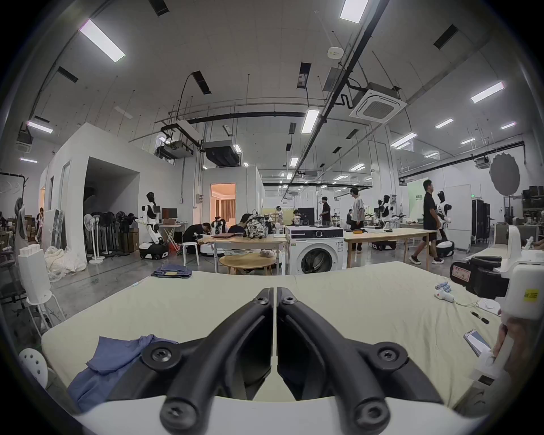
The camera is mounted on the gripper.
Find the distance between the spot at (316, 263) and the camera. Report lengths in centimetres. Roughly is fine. 168cm.
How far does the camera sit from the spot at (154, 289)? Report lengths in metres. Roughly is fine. 0.69m.
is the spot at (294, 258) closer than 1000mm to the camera No.
